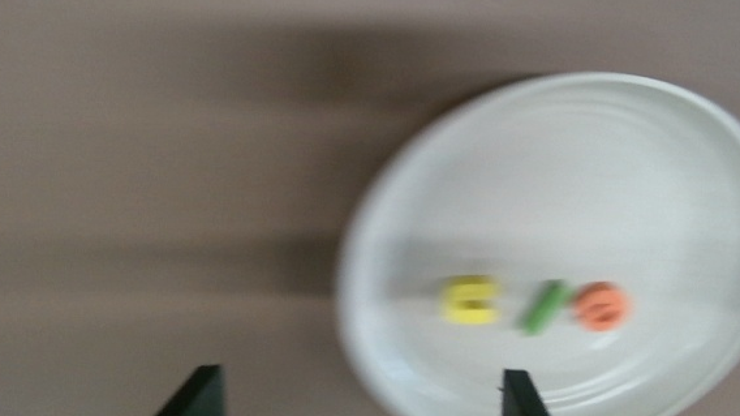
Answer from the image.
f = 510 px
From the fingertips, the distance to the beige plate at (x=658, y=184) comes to 16 centimetres.
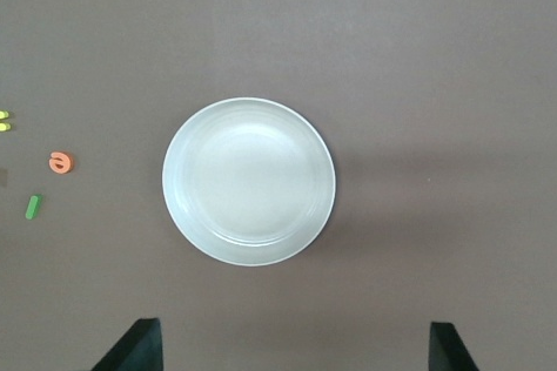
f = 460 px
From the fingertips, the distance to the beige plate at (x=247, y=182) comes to 39 centimetres.
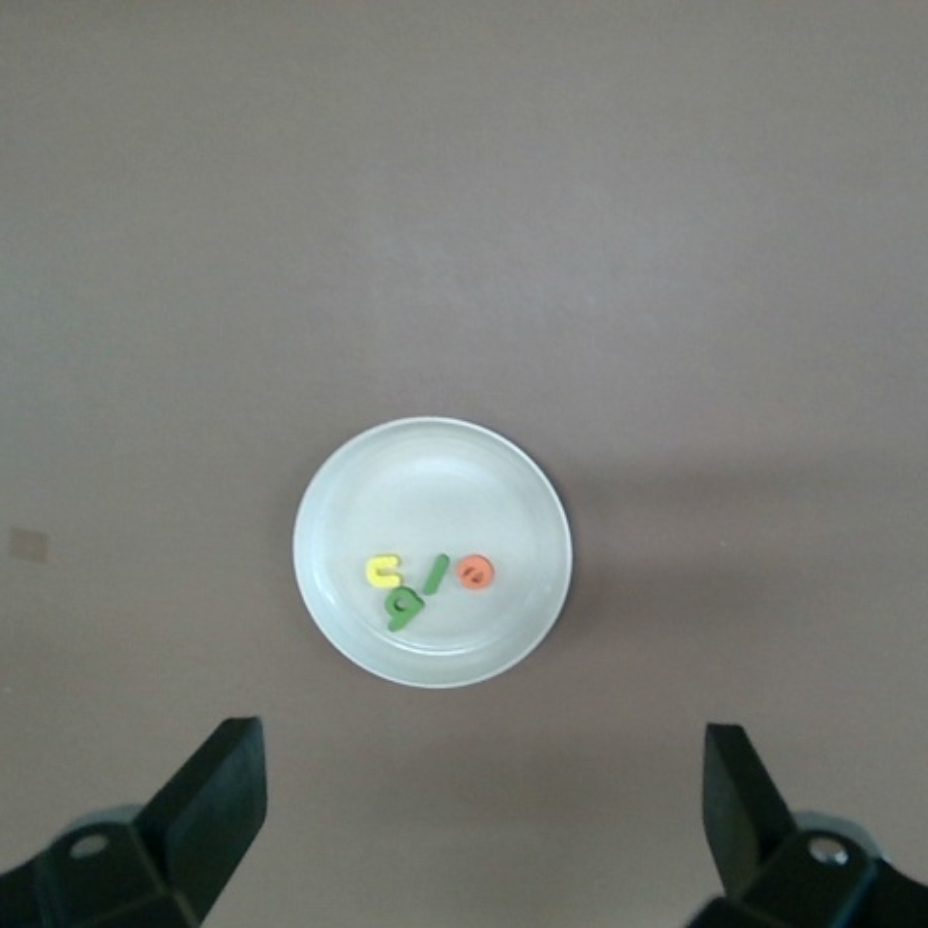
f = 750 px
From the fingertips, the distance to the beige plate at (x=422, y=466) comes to 39 centimetres.
